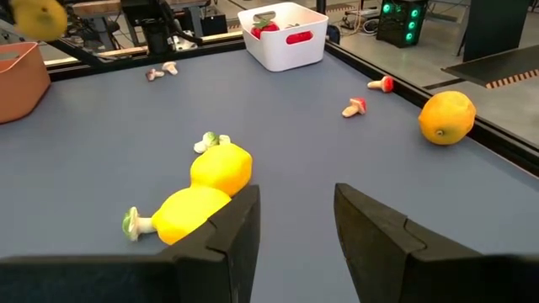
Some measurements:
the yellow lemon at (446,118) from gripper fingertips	0.271 meters
